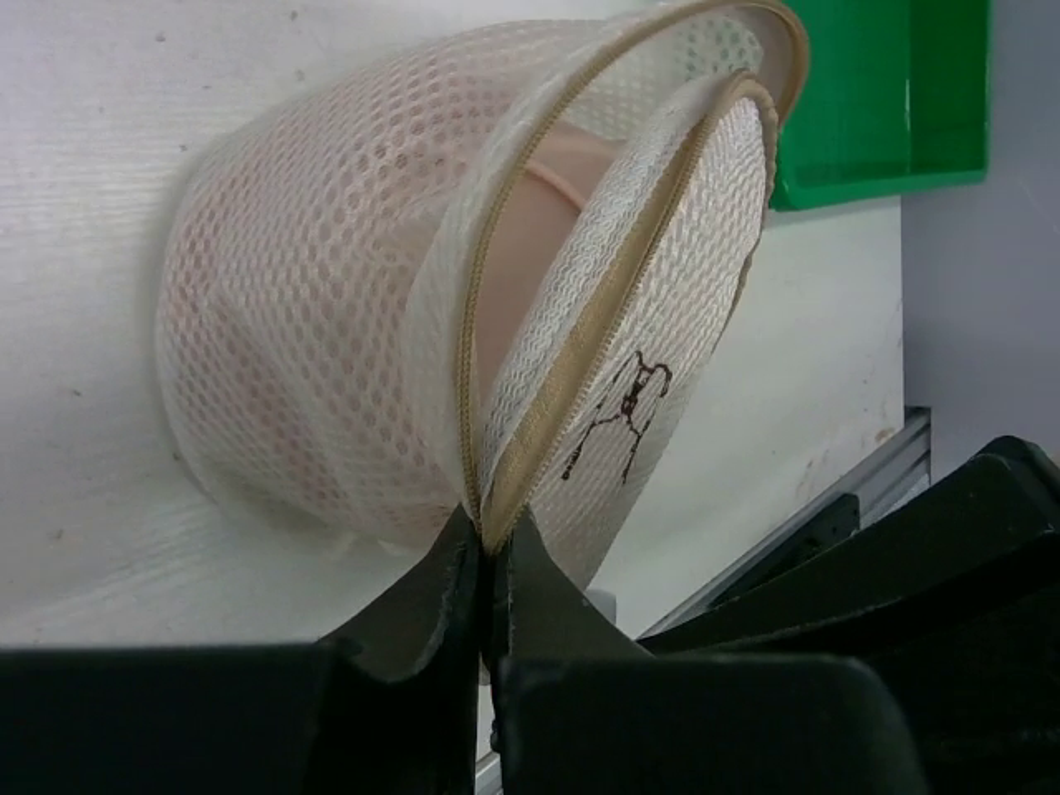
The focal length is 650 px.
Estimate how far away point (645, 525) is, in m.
0.361
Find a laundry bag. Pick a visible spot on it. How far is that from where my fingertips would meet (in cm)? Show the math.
Where the fingertips would meet: pixel (504, 509), depth ≈ 14.8 cm
Laundry bag: pixel (421, 216), depth ≈ 14.8 cm
Forward = object depth - fingertip depth = 14.8 - 14.8 = 0.0 cm
Right of the fingertips ≈ -1.9 cm
Down from the fingertips ≈ -6.7 cm
Straight-line distance = sqrt(forward^2 + right^2 + down^2) = sqrt(0.0^2 + (-1.9)^2 + (-6.7)^2) = 7.0 cm
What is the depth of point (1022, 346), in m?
0.590
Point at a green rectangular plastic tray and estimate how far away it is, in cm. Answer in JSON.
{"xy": [888, 120], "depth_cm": 54.5}
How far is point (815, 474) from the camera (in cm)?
50.5
